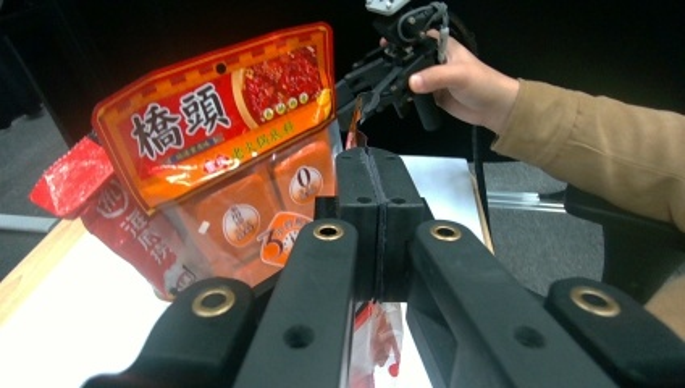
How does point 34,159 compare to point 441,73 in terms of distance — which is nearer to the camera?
point 441,73

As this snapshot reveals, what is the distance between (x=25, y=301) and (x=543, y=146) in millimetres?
595

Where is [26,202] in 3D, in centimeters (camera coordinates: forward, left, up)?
(150.2, 136.0, -4.2)

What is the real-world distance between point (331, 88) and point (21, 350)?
393mm

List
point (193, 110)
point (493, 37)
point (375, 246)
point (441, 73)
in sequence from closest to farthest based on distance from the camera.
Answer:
point (375, 246) < point (193, 110) < point (441, 73) < point (493, 37)

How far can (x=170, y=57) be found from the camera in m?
1.216

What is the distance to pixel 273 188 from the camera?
294mm

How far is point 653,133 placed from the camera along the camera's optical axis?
336mm

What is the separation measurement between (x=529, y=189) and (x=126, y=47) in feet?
5.342

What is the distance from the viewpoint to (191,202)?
255 millimetres

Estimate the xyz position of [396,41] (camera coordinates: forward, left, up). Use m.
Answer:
(0.364, -0.058, 0.159)

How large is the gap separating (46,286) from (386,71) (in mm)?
459

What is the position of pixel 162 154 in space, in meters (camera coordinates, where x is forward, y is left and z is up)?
(0.238, 0.122, 0.026)

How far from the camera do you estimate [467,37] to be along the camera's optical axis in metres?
0.385

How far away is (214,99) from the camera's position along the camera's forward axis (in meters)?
0.248

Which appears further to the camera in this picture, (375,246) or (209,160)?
(209,160)

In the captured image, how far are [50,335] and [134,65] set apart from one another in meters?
1.199

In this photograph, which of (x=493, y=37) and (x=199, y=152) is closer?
(x=199, y=152)

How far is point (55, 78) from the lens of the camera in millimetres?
1148

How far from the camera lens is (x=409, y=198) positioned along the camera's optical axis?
0.091 metres

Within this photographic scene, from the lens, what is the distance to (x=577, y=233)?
1265 millimetres

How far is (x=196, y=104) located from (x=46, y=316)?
0.312m

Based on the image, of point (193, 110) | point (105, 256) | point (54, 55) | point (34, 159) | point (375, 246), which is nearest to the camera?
point (375, 246)
